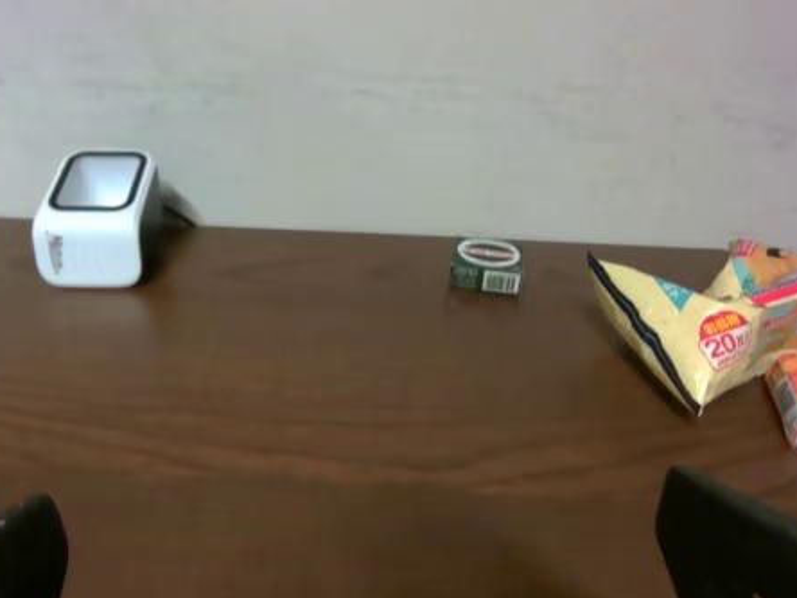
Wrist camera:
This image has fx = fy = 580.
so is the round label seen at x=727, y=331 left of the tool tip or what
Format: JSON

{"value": false}

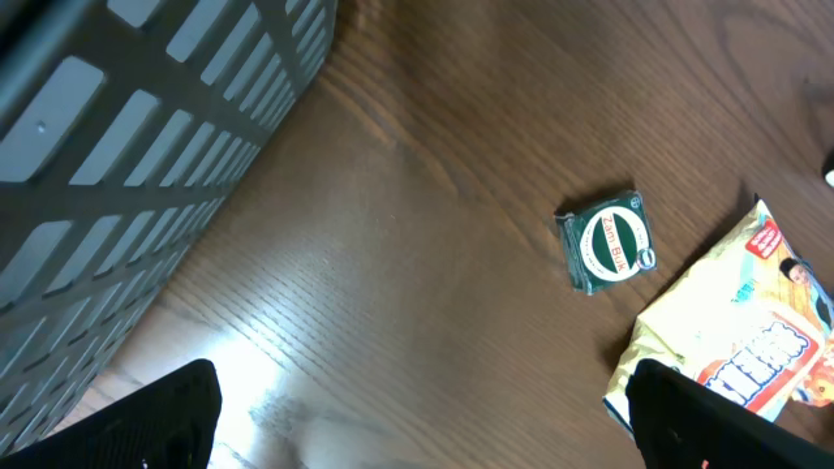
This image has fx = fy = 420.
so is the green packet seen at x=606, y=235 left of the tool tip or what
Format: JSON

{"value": false}

